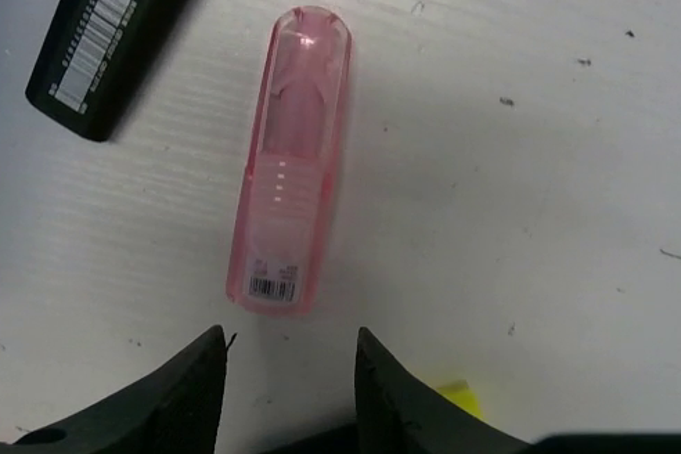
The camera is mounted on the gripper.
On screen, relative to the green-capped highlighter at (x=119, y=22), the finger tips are lower.
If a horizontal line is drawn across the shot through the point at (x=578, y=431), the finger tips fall above it.
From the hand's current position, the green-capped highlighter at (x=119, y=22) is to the left.
